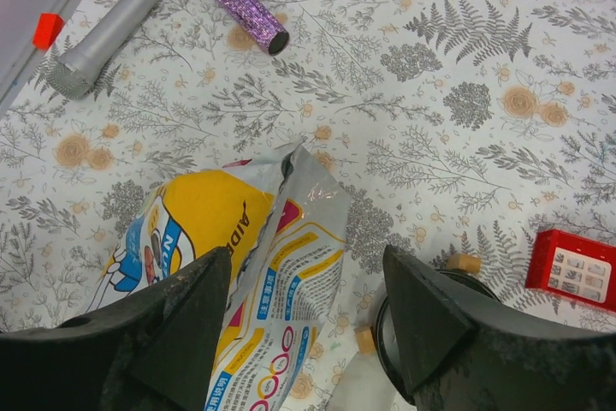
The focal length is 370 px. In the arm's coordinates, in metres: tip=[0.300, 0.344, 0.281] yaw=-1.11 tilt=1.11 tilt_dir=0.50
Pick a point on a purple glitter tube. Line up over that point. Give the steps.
Purple glitter tube: pixel (268, 32)
Going straight down, the gripper lands at: (322, 274)
Error right in the picture ~ -0.067 m
Error up in the picture ~ 0.299 m
Picture right, in the arm's axes = (cos(yaw), sin(yaw)) = (cos(-1.11), sin(-1.11)) = (0.445, -0.896)
Picture up, in the arm's axes = (-sin(yaw), cos(yaw)) = (0.896, 0.445)
Move = error right * picture right + error up * picture up = -0.067 * (0.445, -0.896) + 0.299 * (0.896, 0.445) = (0.238, 0.193) m
New position = tip + move = (0.300, 0.344) + (0.238, 0.193) = (0.538, 0.537) m
Distance to move = sqrt(0.238**2 + 0.193**2) = 0.306 m
Already lined up (within 0.02 m)? 0.306 >= 0.02, so no
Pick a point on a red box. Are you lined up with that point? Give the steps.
Red box: pixel (585, 270)
Going straight down, the gripper lands at: (322, 274)
Error right in the picture ~ 0.277 m
Error up in the picture ~ 0.010 m
Picture right, in the arm's axes = (cos(yaw), sin(yaw)) = (cos(-1.11), sin(-1.11)) = (0.445, -0.896)
Picture up, in the arm's axes = (-sin(yaw), cos(yaw)) = (0.896, 0.445)
Move = error right * picture right + error up * picture up = 0.277 * (0.445, -0.896) + 0.010 * (0.896, 0.445) = (0.132, -0.244) m
New position = tip + move = (0.300, 0.344) + (0.132, -0.244) = (0.432, 0.100) m
Distance to move = sqrt(0.132**2 + (-0.244)**2) = 0.277 m
Lined up (within 0.02 m)? 0.277 >= 0.02, so no
